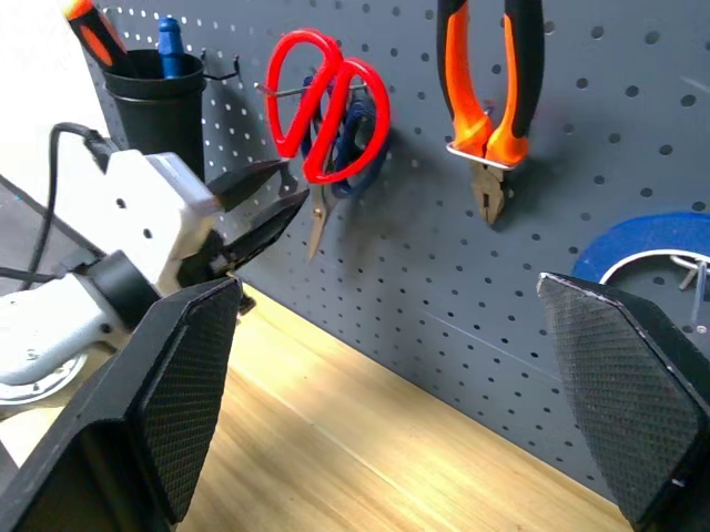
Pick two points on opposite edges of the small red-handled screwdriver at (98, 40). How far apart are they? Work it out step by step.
Actual size ≈ 2.6 cm
Endpoints: (85, 49), (115, 29)
Size in pixels = sqrt((115 - 85)^2 + (49 - 29)^2) = 36 px
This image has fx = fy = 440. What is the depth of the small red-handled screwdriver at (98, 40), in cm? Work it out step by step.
Depth = focal length * actual size / size in pixels = 440 * 2.6 / 36 = 31.8 cm
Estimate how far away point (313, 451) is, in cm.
39.4
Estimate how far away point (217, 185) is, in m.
0.270
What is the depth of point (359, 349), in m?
0.515
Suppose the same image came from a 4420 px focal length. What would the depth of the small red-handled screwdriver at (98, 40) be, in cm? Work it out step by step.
Depth = focal length * actual size / size in pixels = 4420 * 2.6 / 36 = 319.2 cm
